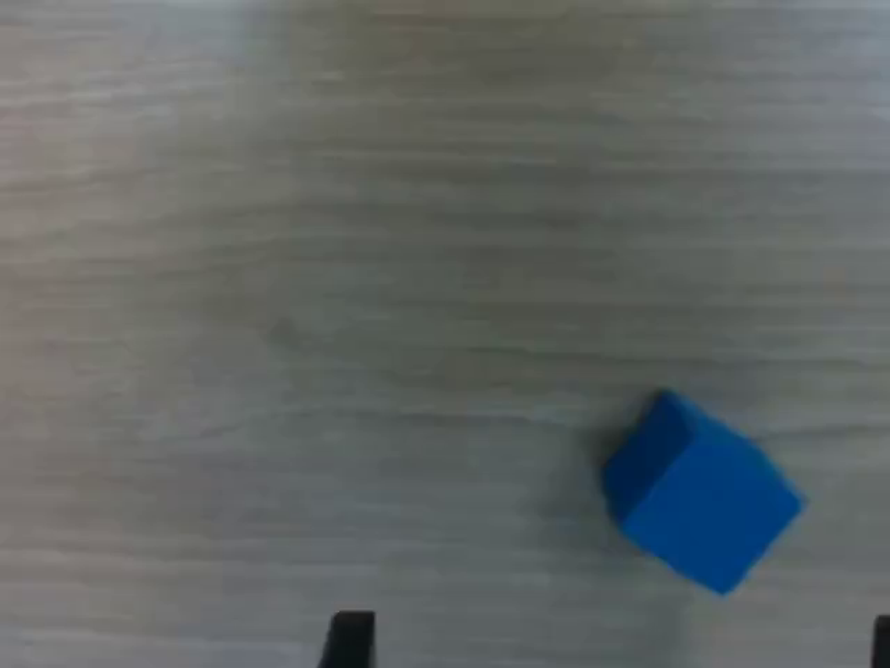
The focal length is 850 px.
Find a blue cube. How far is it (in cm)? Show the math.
Position in the image: (697, 494)
Edges: (627, 440), (767, 549)
Apparent span = sqrt((767 - 627)^2 + (549 - 440)^2) = 177 px
Real span ≈ 3.4 cm
Distance = focal length * real span / apparent span = 850 * 3.4 / 177 = 16.3 cm
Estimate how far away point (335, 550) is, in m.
0.20
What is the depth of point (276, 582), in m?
0.20
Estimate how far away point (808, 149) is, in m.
0.17
